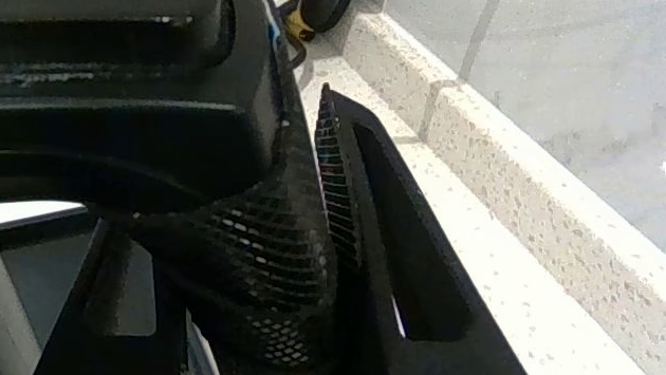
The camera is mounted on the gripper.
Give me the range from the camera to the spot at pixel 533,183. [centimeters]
38.8
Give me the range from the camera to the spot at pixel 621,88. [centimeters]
34.6
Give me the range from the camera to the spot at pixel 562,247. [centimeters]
37.7
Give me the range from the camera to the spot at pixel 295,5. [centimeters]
52.5
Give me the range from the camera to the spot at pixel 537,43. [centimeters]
38.3
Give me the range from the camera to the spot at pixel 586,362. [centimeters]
34.7
